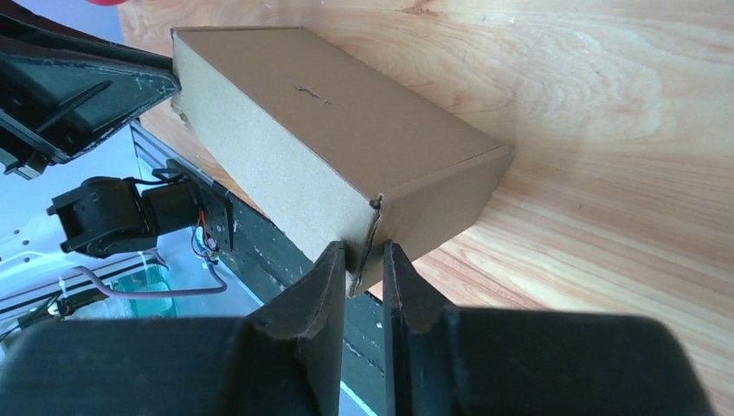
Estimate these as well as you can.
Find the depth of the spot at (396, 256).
Approximately 12.2 cm.
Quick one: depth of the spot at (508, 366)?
Approximately 3.1 cm.
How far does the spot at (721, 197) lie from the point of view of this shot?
Approximately 12.9 cm.
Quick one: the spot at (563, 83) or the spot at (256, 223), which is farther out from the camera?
The spot at (256, 223).
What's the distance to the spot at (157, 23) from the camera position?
Approximately 46.4 cm.
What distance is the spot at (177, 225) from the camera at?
Approximately 48.0 cm.
